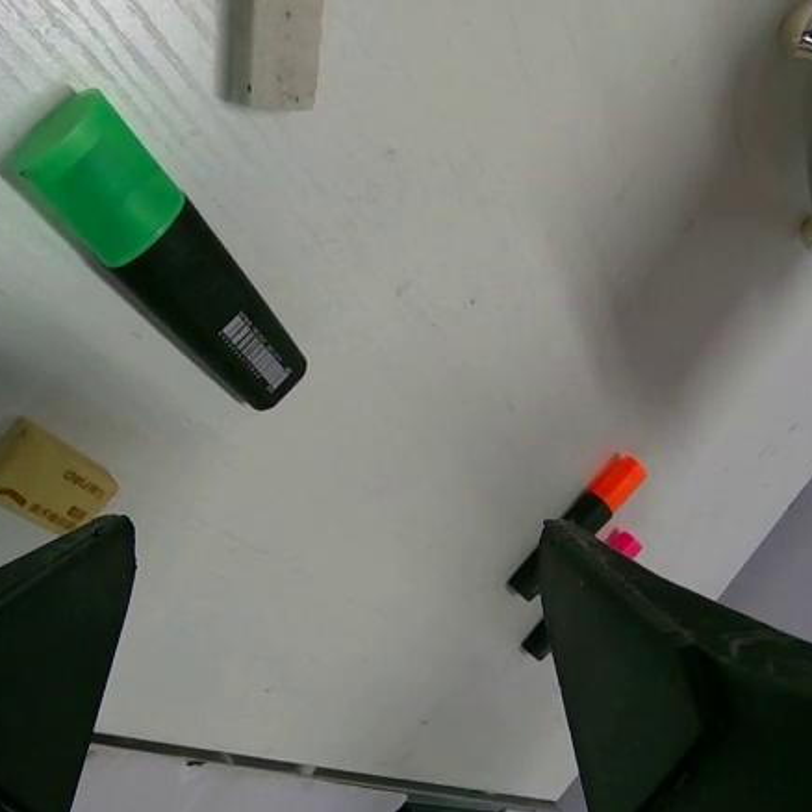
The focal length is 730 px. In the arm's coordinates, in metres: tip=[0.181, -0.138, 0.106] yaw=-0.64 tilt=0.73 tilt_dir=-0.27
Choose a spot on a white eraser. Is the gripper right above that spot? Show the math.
White eraser: at (275, 49)
Where the gripper would land: (128, 357)
Offset right in the image ≈ 0.048 m
Offset up in the image ≈ 0.076 m
Image right, in the arm's axes = (cos(yaw), sin(yaw)) = (cos(-0.64), sin(-0.64)) = (0.802, -0.597)
Image up, in the arm's axes = (-sin(yaw), cos(yaw)) = (0.597, 0.802)
Move = offset right × image right + offset up × image up = 0.048 × (0.802, -0.597) + 0.076 × (0.597, 0.802) = (0.084, 0.032) m
Target = tip + move = (0.181, -0.138) + (0.084, 0.032) = (0.265, -0.106) m
Length of the move = √(0.084² + 0.032²) = 0.090 m
Lined up (within 0.02 m)? 0.090 ≥ 0.02, so no
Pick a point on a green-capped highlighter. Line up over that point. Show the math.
Green-capped highlighter: at (149, 271)
Where the gripper would land: (128, 357)
Offset right in the image ≈ 0.004 m
Offset up in the image ≈ 0.029 m
Image right, in the arm's axes = (cos(yaw), sin(yaw)) = (cos(-0.64), sin(-0.64)) = (0.802, -0.597)
Image up, in the arm's axes = (-sin(yaw), cos(yaw)) = (0.597, 0.802)
Move = offset right × image right + offset up × image up = 0.004 × (0.802, -0.597) + 0.029 × (0.597, 0.802) = (0.021, 0.021) m
Target = tip + move = (0.181, -0.138) + (0.021, 0.021) = (0.202, -0.117) m
Length of the move = √(0.021² + 0.021²) = 0.030 m
Already lined up (within 0.02 m)? 0.030 ≥ 0.02, so no
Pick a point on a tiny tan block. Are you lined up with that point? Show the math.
Tiny tan block: at (41, 477)
Where the gripper would land: (128, 357)
Offset right in the image ≈ -0.034 m
Offset up in the image ≈ -0.021 m
Image right, in the arm's axes = (cos(yaw), sin(yaw)) = (cos(-0.64), sin(-0.64)) = (0.802, -0.597)
Image up, in the arm's axes = (-sin(yaw), cos(yaw)) = (0.597, 0.802)
Move = offset right × image right + offset up × image up = -0.034 × (0.802, -0.597) + (-0.021) × (0.597, 0.802) = (-0.040, 0.003) m
Target = tip + move = (0.181, -0.138) + (-0.040, 0.003) = (0.141, -0.135) m
Length of the move = √((-0.040)² + 0.003²) = 0.040 m
Lined up (within 0.02 m)? 0.040 ≥ 0.02, so no
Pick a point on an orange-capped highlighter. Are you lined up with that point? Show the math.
Orange-capped highlighter: at (596, 501)
Where the gripper would land: (128, 357)
Offset right in the image ≈ 0.249 m
Offset up in the image ≈ -0.176 m
Image right, in the arm's axes = (cos(yaw), sin(yaw)) = (cos(-0.64), sin(-0.64)) = (0.802, -0.597)
Image up, in the arm's axes = (-sin(yaw), cos(yaw)) = (0.597, 0.802)
Move = offset right × image right + offset up × image up = 0.249 × (0.802, -0.597) + (-0.176) × (0.597, 0.802) = (0.095, -0.290) m
Target = tip + move = (0.181, -0.138) + (0.095, -0.290) = (0.276, -0.428) m
Length of the move = √(0.095² + (-0.290)²) = 0.305 m
Lined up (within 0.02 m)? 0.305 ≥ 0.02, so no
